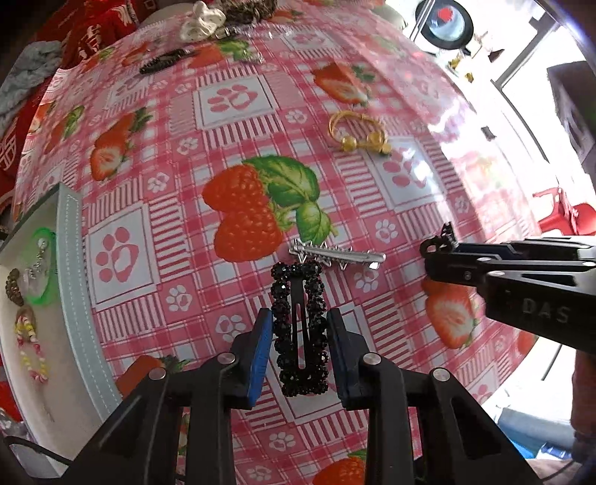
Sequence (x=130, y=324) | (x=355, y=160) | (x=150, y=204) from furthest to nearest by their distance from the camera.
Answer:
1. (x=355, y=160)
2. (x=150, y=204)
3. (x=130, y=324)

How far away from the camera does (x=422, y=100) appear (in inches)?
8.70

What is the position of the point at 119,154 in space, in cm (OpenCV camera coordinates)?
(-17.3, -8.8, 16.3)

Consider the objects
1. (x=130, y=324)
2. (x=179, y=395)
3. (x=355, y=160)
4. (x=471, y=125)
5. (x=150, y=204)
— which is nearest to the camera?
(x=179, y=395)

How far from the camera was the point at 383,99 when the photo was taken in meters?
0.208

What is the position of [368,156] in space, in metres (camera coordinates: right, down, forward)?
(0.060, -0.075, 0.183)

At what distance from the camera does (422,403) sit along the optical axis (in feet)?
0.186

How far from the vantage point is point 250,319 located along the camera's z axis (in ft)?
0.464

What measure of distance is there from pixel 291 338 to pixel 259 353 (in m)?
0.038

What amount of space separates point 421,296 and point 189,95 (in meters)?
0.289

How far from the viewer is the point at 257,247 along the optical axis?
15.4 cm

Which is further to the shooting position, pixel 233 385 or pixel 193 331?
pixel 193 331

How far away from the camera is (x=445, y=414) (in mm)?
42

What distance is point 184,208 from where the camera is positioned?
155 millimetres

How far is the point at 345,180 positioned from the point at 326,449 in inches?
8.32

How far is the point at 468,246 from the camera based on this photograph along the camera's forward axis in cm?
13.0

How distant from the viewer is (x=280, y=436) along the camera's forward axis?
0.121 m

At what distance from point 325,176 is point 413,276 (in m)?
0.103

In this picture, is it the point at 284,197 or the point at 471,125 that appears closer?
the point at 284,197

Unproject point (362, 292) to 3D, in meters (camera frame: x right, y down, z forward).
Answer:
(0.045, 0.035, 0.153)

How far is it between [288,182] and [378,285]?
9.9 centimetres

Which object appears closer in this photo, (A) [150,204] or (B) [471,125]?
(A) [150,204]

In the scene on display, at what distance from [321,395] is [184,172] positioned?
19.6cm
